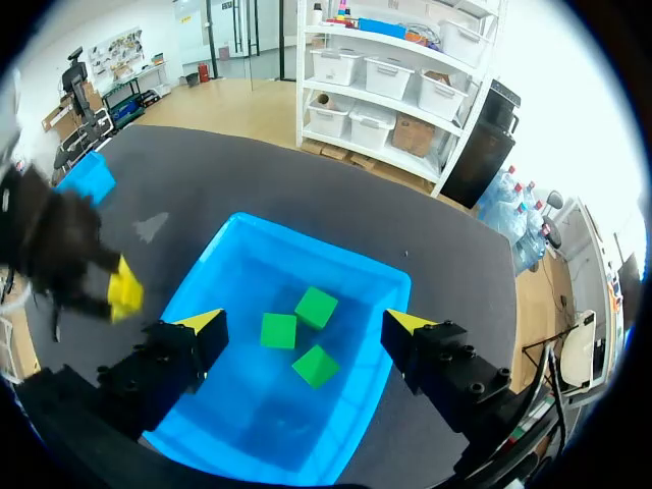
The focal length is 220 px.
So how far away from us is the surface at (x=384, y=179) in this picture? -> 13.3 inches
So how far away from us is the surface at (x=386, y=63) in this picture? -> 34.0 inches
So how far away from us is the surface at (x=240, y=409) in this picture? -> 5.8 inches
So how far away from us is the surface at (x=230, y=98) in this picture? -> 88.3 inches
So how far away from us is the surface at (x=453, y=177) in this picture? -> 48.9 inches
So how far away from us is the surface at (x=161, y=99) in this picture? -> 101.0 inches
